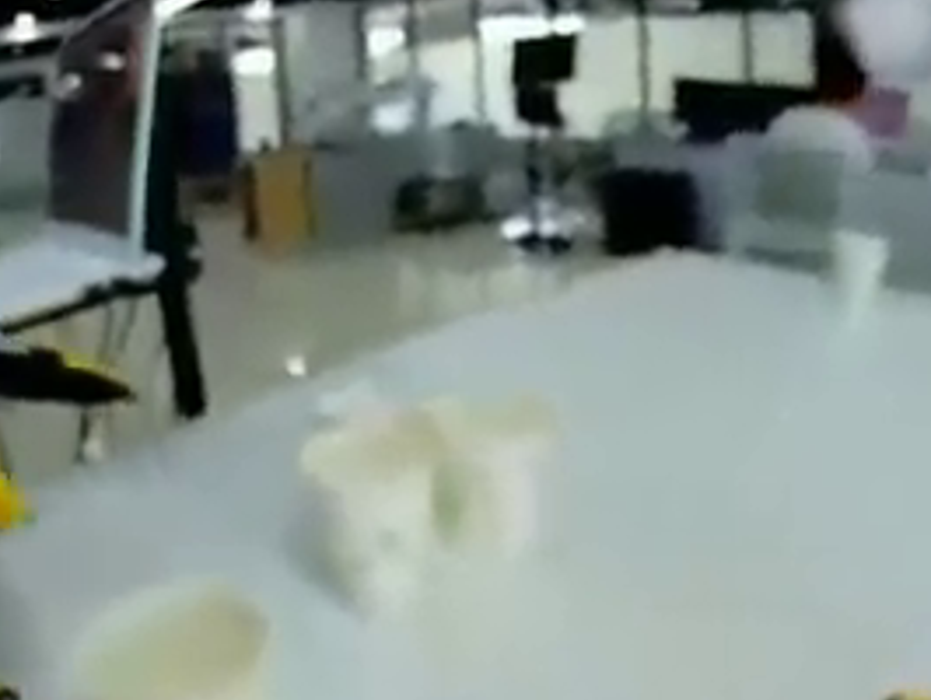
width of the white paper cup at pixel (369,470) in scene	6 centimetres
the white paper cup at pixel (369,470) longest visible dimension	11 centimetres
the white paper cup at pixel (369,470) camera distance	37 centimetres
